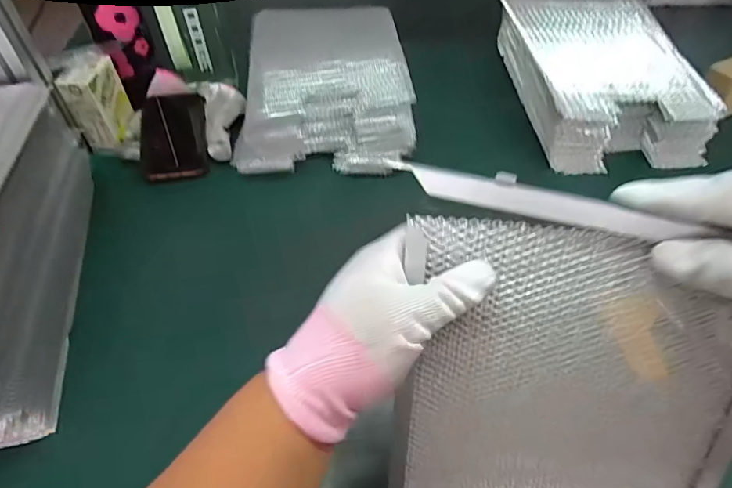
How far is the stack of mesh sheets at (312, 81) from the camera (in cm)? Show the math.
Edge pixels: (246, 90), (414, 91)
True size ≈ 23.7 cm
Size in pixels = sqrt((414 - 246)^2 + (91 - 90)^2) = 168 px
Focal length ≈ 480 px
Depth = focal length * true size / size in pixels = 480 * 23.7 / 168 = 67.7 cm
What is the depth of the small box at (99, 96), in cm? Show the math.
Edge pixels: (73, 58), (121, 145)
True size ≈ 12.6 cm
Size in pixels = sqrt((121 - 73)^2 + (145 - 58)^2) = 99 px
Depth = focal length * true size / size in pixels = 480 * 12.6 / 99 = 61.1 cm
